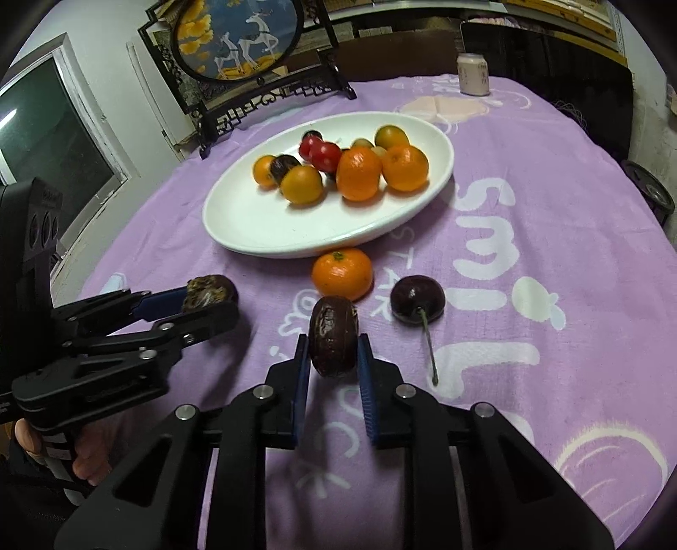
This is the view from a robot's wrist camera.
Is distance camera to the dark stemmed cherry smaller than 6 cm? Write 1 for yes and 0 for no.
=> 0
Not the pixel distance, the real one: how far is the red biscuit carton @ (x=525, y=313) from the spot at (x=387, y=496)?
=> Red biscuit carton not found
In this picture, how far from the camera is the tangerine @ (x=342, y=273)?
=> Around 15.4 cm
